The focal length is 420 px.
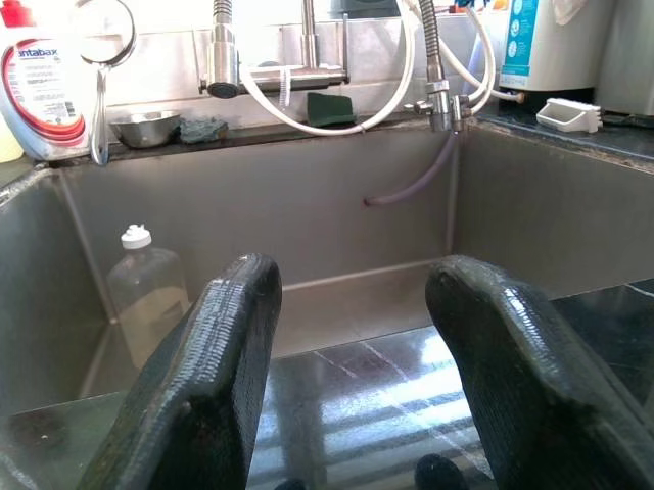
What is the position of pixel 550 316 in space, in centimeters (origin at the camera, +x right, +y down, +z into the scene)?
(3.6, 1.3, 6.7)

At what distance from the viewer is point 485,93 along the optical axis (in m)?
0.460

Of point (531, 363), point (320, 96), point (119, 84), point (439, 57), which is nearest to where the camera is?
point (531, 363)

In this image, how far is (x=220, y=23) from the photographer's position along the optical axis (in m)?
0.293

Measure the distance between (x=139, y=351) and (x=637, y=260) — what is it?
49.6 centimetres

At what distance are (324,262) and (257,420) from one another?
1.707ft

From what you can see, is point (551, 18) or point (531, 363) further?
point (551, 18)

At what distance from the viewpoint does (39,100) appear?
0.436m

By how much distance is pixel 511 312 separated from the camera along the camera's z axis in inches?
2.68

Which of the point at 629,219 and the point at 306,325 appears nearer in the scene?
the point at 629,219

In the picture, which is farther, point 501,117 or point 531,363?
point 501,117

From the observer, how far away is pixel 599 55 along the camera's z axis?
46.6 centimetres

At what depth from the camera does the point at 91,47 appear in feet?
1.502

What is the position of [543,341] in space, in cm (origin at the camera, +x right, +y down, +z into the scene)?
(3.3, 1.5, 6.2)

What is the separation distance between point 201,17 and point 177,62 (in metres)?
0.061

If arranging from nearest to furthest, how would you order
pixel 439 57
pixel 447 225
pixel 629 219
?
pixel 629 219 < pixel 439 57 < pixel 447 225

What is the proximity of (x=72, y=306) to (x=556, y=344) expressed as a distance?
19.53 inches

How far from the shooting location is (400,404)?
0.109m

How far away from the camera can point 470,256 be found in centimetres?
58.4

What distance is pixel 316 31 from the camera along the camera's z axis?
1.689ft

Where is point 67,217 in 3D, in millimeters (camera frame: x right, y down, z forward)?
(-300, -26, 475)

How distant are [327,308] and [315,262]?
72mm

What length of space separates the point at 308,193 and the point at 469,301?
48.1 cm
